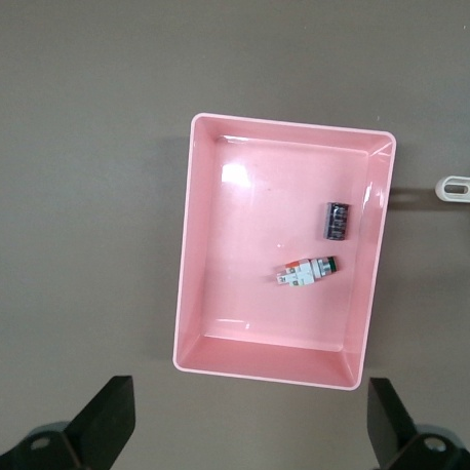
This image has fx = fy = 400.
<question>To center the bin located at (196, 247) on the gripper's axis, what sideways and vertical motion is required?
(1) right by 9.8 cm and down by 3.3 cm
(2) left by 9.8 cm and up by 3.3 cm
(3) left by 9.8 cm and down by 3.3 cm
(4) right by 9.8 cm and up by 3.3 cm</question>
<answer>2</answer>
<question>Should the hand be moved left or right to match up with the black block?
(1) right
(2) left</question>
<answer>1</answer>
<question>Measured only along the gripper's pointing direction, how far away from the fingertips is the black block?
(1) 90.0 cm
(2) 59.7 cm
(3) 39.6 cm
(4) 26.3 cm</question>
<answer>3</answer>
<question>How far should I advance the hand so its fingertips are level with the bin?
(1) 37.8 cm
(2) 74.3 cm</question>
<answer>1</answer>
